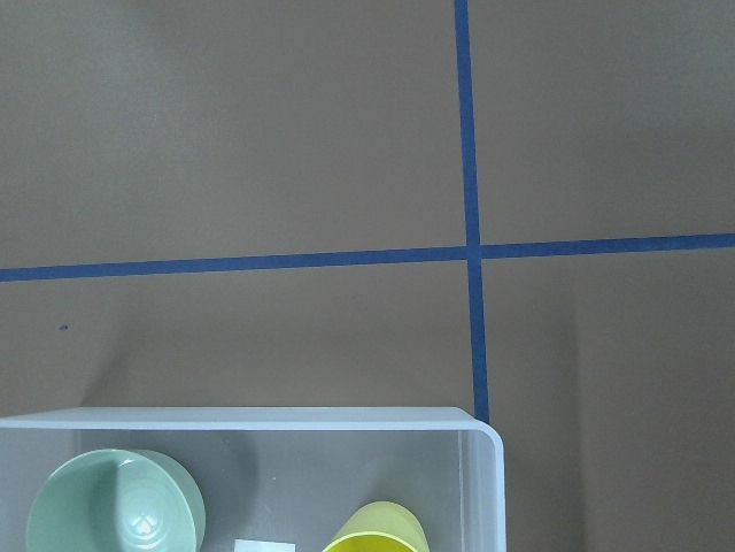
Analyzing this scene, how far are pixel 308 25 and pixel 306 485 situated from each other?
0.34 metres

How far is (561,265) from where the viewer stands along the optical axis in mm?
376

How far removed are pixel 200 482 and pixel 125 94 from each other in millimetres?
303

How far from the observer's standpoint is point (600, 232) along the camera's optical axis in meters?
0.38

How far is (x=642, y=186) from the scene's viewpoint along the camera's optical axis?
374 mm

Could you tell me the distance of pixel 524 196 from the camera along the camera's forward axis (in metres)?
0.38

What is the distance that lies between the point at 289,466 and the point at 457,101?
292 mm

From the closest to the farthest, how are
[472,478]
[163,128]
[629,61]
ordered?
[472,478]
[629,61]
[163,128]

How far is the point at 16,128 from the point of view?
0.43m

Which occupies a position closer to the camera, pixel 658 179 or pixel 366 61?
pixel 658 179

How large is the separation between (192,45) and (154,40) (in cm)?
3.2

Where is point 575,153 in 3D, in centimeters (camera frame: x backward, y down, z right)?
(-38.1, -8.9, 14.8)

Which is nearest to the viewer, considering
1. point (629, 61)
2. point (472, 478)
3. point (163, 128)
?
point (472, 478)

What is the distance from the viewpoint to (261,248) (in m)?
0.40

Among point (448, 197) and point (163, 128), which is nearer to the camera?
point (448, 197)

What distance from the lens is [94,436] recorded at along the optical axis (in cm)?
40.4

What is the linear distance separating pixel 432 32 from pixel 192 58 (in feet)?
0.61

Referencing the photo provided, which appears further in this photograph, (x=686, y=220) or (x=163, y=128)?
(x=163, y=128)

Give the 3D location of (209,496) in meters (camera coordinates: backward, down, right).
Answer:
(-0.390, 0.159, -0.116)

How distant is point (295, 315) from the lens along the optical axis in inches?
15.53

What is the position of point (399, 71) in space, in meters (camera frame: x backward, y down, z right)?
(-0.398, -0.154, 0.023)

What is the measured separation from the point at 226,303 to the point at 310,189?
106mm

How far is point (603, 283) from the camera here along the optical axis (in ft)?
1.22
